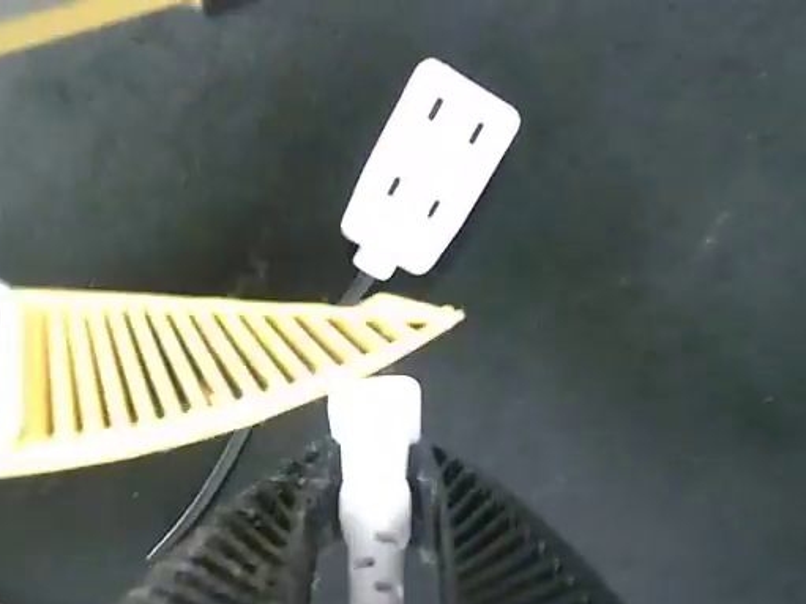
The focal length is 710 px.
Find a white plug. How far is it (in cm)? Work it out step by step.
Location: (448, 134)
Edges: (366, 271), (476, 84)
Size in the image = √((476 − 366)² + (271 − 84)²) = 217 px
Physical size ≈ 6.0 cm
Depth = focal length × physical size ÷ size in the image = 710 × 6.0 ÷ 217 = 19.6 cm
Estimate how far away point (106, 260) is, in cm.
21.6
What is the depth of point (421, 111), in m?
0.197
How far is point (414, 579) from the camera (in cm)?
26.1
